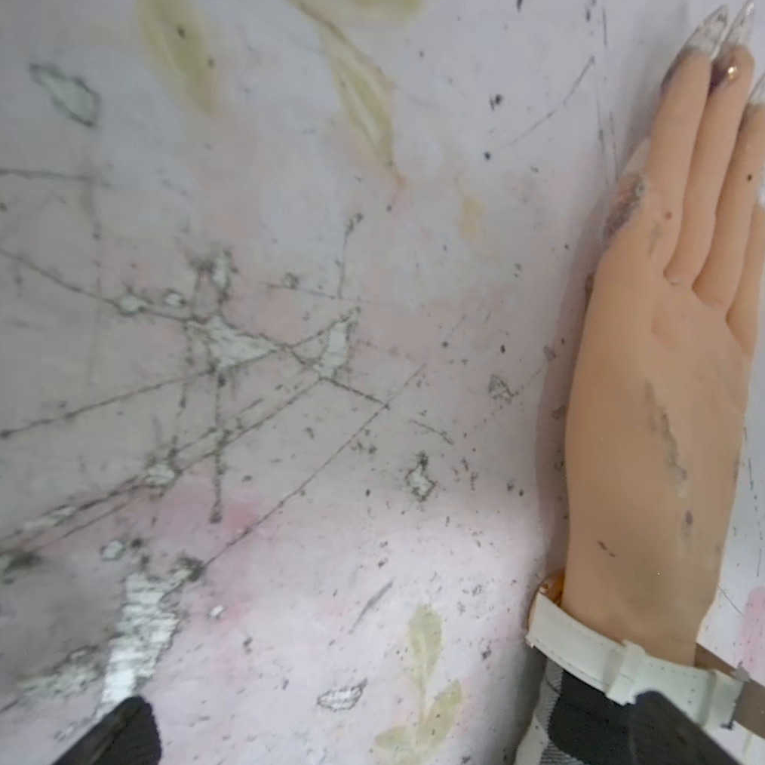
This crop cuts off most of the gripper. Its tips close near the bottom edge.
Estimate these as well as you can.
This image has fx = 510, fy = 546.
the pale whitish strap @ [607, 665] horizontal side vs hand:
right
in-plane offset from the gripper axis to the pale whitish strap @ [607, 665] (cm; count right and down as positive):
[6.4, 3.7]
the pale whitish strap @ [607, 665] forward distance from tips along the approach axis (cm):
4.5
